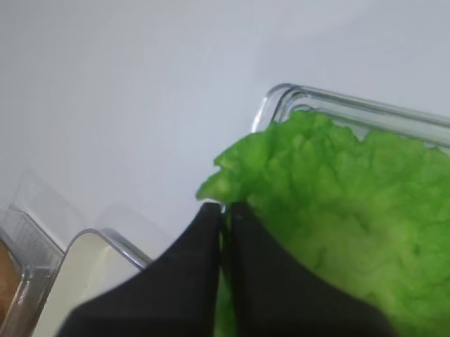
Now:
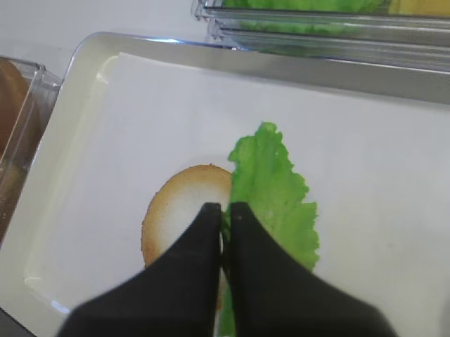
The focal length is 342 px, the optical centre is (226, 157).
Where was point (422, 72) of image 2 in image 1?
out of view
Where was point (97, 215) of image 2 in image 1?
out of view
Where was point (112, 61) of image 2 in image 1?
[113, 249]
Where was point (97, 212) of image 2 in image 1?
out of view
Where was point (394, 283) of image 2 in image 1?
out of view
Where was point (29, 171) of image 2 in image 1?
out of view
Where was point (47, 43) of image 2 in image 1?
[59, 190]
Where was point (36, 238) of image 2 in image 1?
out of view
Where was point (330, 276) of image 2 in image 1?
out of view
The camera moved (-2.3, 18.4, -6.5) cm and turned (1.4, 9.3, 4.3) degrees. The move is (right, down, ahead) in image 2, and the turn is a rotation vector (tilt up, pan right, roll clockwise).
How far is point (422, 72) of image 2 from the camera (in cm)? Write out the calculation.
Match in image 1: out of view, so can't triangulate
Depth by eye ≈ 18.9 cm
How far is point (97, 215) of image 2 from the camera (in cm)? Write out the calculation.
Match in image 1: out of view, so can't triangulate
Depth by eye ≈ 29.6 cm
